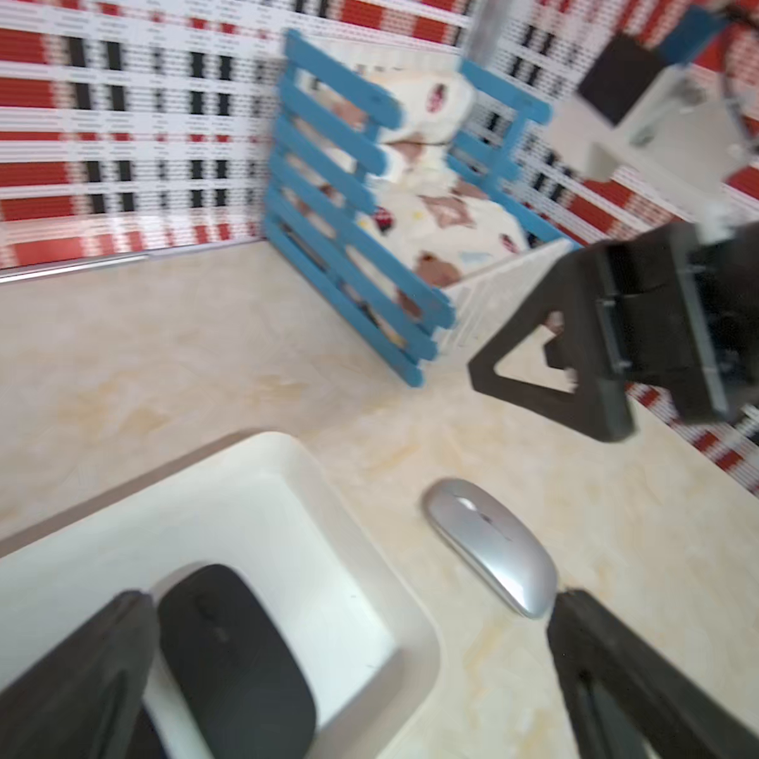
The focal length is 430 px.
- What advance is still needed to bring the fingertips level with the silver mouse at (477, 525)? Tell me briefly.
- 18.2 centimeters along the approach axis.
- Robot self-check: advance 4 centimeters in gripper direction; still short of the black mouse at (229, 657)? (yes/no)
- Yes.
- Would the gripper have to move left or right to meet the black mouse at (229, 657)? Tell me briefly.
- Left, judging by the image.
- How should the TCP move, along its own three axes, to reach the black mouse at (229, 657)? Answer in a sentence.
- The TCP reaches the black mouse at (229, 657) after a tool-frame translation of 6.3 centimeters to the left, 14.4 centimeters down and 7.9 centimeters forward.
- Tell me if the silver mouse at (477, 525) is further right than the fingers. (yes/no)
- Yes.
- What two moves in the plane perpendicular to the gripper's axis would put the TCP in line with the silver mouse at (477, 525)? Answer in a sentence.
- Move 10.3 centimeters to the right and 15.9 centimeters down.
